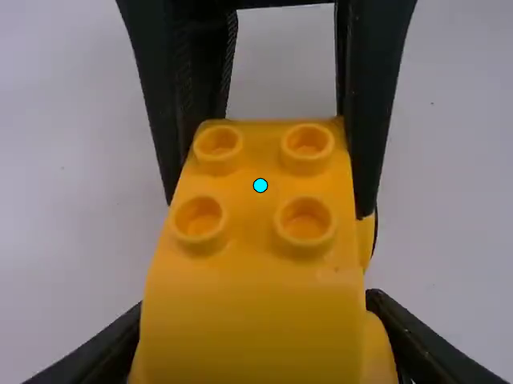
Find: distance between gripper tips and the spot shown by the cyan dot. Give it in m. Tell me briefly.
About 0.050 m straight-line.
